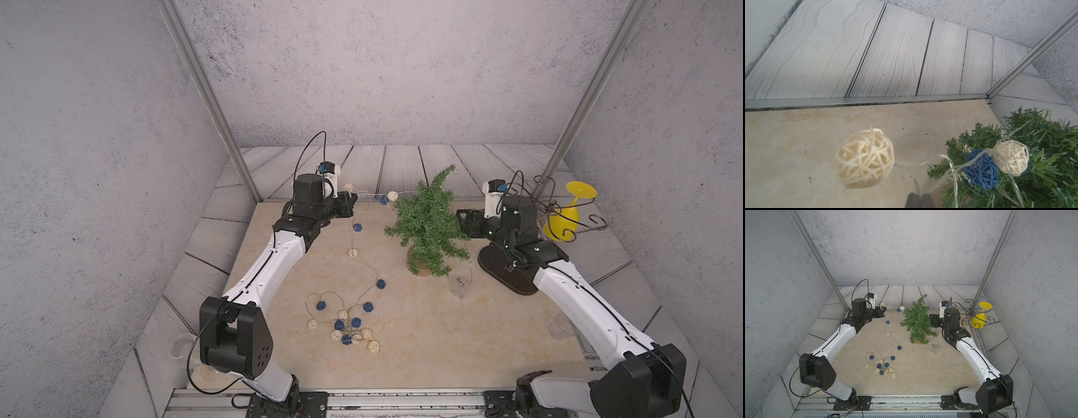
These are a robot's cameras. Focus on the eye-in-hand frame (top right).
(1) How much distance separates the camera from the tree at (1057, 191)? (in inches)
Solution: 6.4 inches
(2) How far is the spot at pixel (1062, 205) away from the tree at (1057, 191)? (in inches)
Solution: 0.5 inches
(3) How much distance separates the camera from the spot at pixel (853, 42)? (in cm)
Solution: 34.7 centimeters
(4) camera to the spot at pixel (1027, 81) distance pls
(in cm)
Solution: 69.7 centimeters
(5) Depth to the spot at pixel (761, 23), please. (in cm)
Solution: 25.3 centimeters
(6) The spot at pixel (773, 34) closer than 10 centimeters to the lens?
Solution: no
